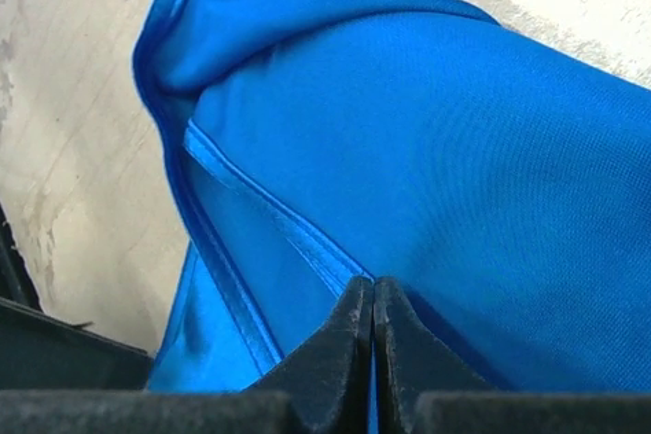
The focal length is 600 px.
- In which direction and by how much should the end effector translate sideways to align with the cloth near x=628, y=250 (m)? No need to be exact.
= right by 0.05
